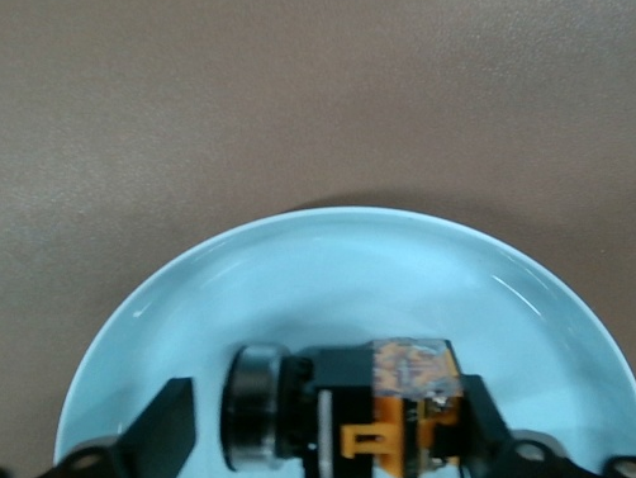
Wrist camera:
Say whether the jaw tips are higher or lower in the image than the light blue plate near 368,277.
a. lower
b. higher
a
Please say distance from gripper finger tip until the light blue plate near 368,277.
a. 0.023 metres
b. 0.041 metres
b
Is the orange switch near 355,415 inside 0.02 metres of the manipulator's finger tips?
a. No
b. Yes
a
